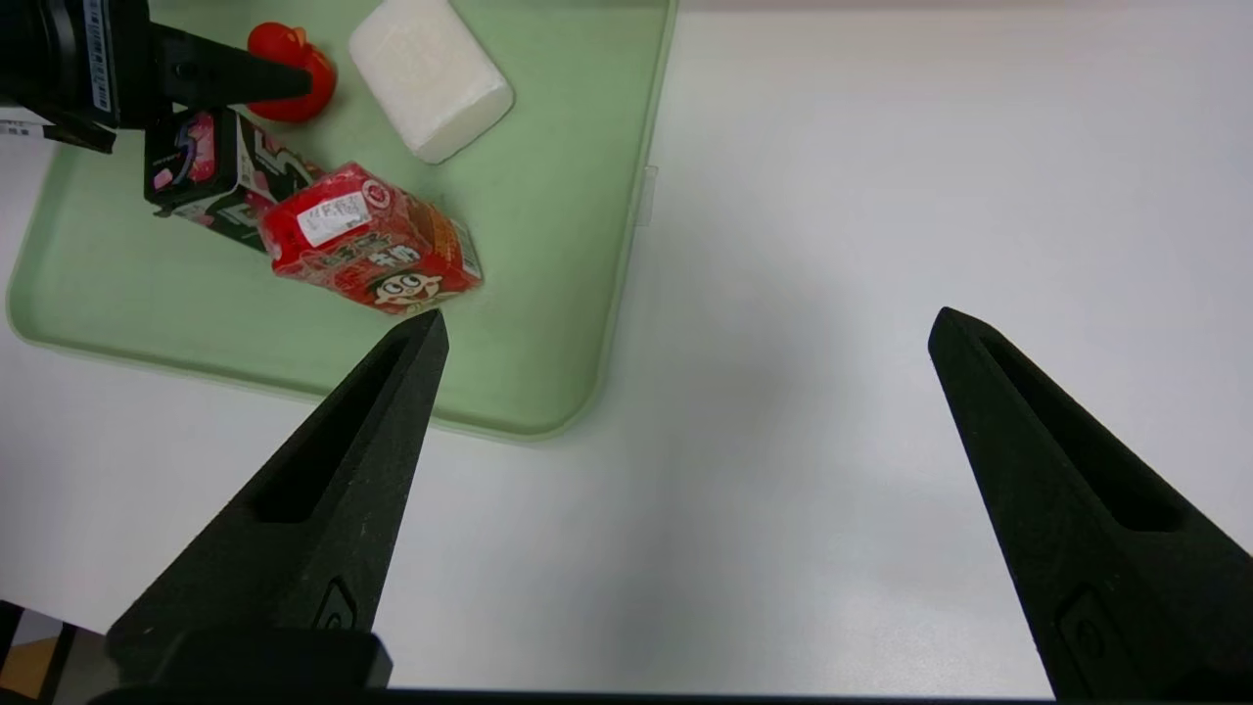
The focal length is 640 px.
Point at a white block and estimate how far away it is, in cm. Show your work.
Pixel: (437, 84)
Endpoints: (381, 105), (473, 37)
Span in pixels = √((473 - 381)² + (105 - 37)²) = 114 px
Real span ≈ 5.8 cm
Distance from the camera = focal length × real span / span in pixels = 640 × 5.8 / 114 = 32.6 cm
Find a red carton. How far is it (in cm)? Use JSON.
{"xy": [358, 241], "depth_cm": 23.9}
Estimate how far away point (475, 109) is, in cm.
31.3
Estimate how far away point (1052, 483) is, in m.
0.08
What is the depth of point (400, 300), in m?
0.30
